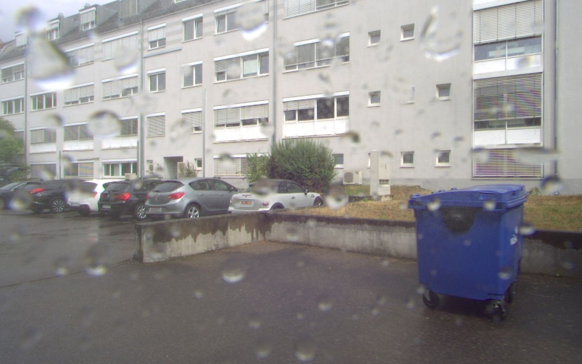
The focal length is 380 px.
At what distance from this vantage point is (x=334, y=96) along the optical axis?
2094 centimetres

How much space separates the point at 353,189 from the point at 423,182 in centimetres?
346

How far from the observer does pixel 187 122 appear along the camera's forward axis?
86.4 ft

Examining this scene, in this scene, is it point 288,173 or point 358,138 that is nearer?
point 288,173

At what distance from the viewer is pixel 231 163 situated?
80.2ft

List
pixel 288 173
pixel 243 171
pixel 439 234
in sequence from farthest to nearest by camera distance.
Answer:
pixel 243 171 > pixel 288 173 > pixel 439 234

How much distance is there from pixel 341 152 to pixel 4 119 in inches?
1253

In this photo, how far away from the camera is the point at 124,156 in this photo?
29.4 m

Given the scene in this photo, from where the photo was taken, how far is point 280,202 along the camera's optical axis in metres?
11.2

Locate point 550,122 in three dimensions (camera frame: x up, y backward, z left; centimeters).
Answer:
(244, -1606, -1101)

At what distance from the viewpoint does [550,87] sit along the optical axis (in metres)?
16.0

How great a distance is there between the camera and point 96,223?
12.8 m

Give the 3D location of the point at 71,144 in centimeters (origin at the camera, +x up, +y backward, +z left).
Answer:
(310, -3304, 1889)

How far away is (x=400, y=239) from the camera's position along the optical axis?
6915 mm

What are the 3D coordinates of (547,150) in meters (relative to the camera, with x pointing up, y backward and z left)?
(1.30, -16.12, -10.88)

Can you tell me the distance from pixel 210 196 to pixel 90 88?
24666mm

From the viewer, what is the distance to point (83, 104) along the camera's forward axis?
3191cm

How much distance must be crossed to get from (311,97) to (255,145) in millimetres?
4532

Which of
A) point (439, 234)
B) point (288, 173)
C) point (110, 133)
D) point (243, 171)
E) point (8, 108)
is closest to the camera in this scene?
point (439, 234)

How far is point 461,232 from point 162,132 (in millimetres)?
26320

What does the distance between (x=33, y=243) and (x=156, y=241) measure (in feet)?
14.0

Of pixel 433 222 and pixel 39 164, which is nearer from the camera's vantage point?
pixel 433 222

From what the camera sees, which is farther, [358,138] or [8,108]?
[8,108]
